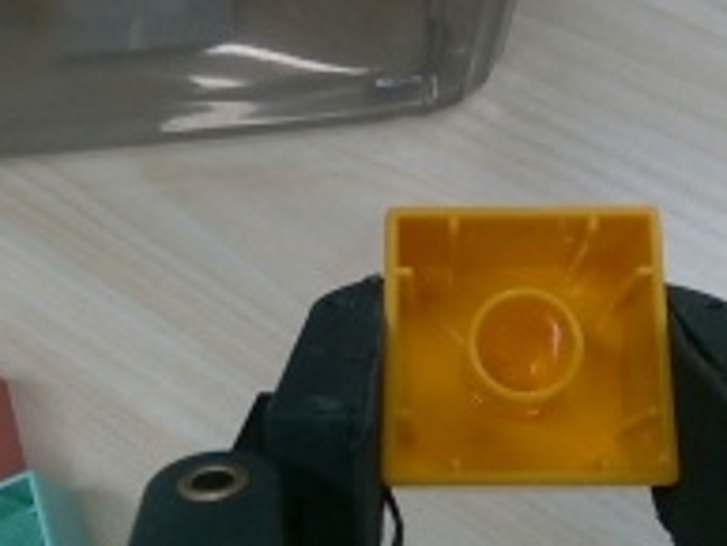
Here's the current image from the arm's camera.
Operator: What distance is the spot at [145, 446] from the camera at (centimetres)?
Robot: Approx. 19.3 centimetres
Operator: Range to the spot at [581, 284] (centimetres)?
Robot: Approx. 9.7 centimetres
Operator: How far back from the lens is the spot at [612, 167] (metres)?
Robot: Approx. 0.214 metres
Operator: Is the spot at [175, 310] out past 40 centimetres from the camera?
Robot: No
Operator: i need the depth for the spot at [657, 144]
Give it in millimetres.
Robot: Approx. 216 millimetres
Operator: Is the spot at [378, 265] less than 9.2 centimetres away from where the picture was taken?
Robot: No
